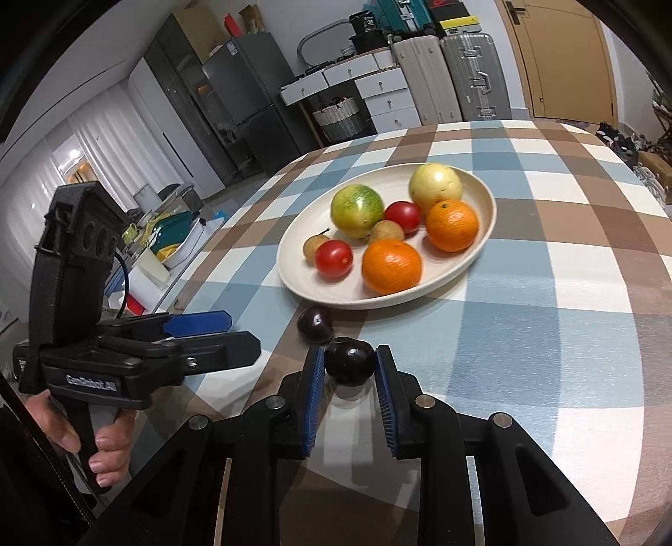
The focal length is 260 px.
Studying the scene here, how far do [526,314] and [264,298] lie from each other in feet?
0.866

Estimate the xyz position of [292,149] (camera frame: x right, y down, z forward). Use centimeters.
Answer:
(-62.5, -156.7, 251.7)

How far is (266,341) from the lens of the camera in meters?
0.243

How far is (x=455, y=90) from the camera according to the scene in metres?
1.477

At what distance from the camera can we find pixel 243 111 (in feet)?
7.437

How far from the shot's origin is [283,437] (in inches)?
2.64

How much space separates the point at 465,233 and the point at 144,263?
38.09 inches

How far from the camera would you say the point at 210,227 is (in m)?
0.982

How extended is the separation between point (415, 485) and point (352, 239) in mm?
243

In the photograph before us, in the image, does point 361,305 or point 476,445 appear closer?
point 476,445

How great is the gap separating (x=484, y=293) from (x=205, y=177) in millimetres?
4493

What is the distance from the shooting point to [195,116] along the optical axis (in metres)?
2.685

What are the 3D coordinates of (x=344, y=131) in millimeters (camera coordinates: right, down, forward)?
(-40, -1525, 2140)

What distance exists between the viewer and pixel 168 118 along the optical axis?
8.595 feet

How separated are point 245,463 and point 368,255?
167 millimetres

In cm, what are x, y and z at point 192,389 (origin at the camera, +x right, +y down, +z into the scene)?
(-17.3, 11.0, 23.5)

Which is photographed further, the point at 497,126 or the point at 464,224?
the point at 497,126

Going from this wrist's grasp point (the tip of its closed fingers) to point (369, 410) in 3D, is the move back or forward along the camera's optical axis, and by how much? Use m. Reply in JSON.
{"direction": "forward", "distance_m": 0.036}

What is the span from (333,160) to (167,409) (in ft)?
1.861

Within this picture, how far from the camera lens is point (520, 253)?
0.630ft

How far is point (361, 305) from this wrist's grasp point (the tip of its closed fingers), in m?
0.063

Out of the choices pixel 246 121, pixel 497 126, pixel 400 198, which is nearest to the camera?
pixel 400 198

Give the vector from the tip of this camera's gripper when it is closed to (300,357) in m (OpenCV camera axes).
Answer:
(-0.042, 0.020, 0.084)

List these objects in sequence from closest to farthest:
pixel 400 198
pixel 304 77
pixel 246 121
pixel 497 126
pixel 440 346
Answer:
pixel 440 346, pixel 400 198, pixel 497 126, pixel 304 77, pixel 246 121

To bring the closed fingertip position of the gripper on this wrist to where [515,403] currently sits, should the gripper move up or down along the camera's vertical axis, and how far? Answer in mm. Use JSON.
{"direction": "down", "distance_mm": 35}

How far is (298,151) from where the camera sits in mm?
2528

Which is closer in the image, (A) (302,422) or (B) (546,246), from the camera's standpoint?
(A) (302,422)
